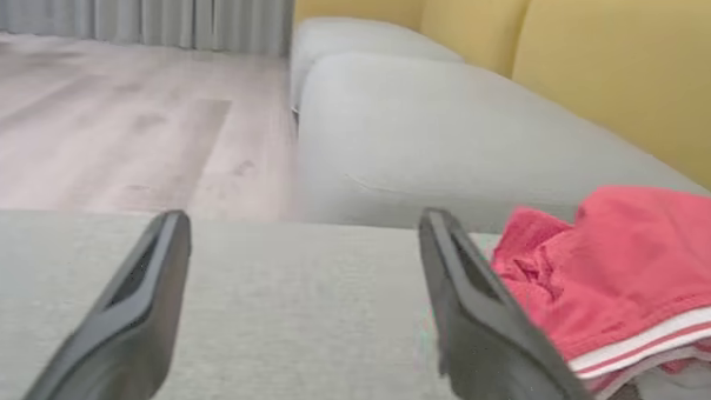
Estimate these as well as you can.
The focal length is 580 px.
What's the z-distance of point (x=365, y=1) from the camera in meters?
Around 2.89 m.
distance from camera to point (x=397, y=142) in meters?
Around 0.83 m.
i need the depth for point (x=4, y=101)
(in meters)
Around 2.01 m.
